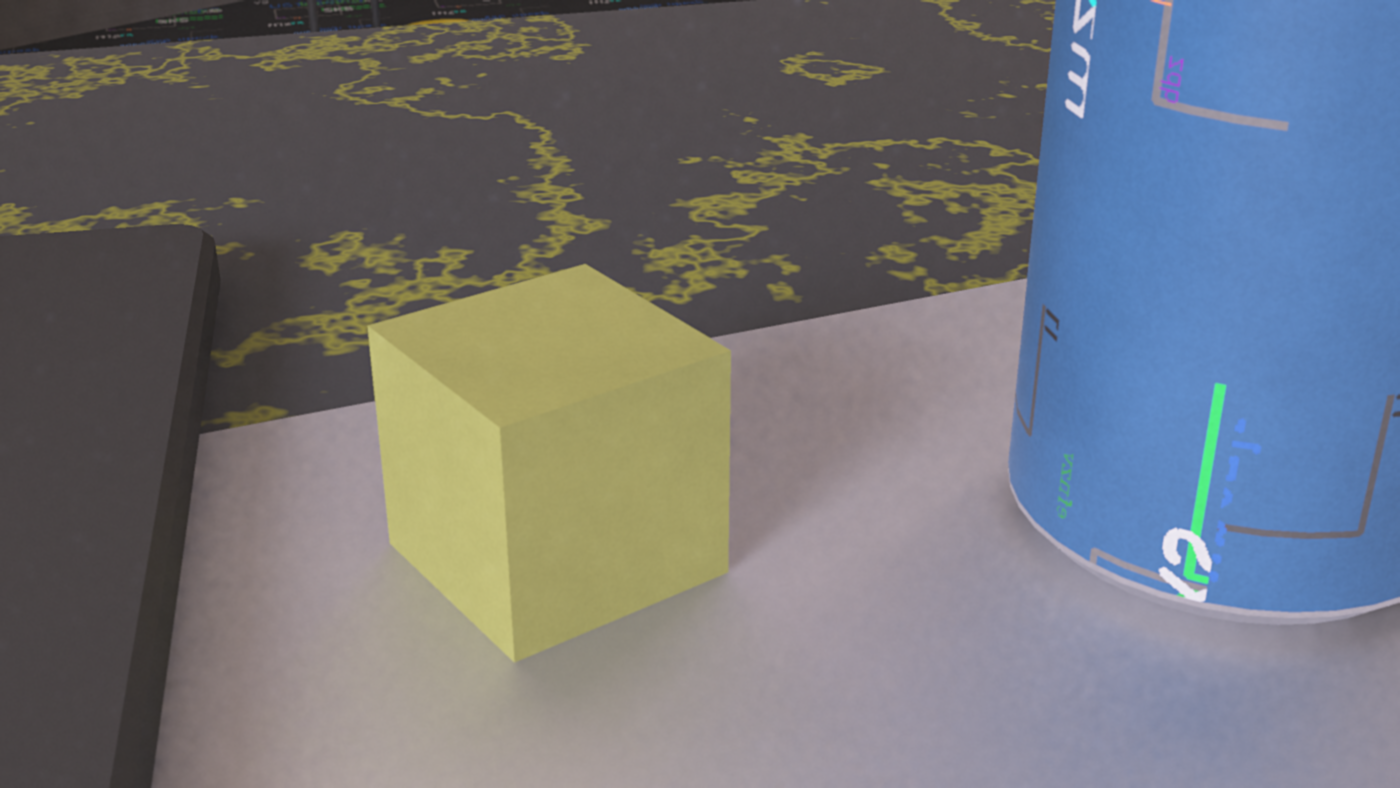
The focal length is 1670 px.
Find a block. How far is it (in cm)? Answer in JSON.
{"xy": [553, 454], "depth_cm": 21.1}
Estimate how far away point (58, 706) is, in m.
0.194
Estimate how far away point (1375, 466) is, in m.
0.213
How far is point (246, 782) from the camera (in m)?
0.201
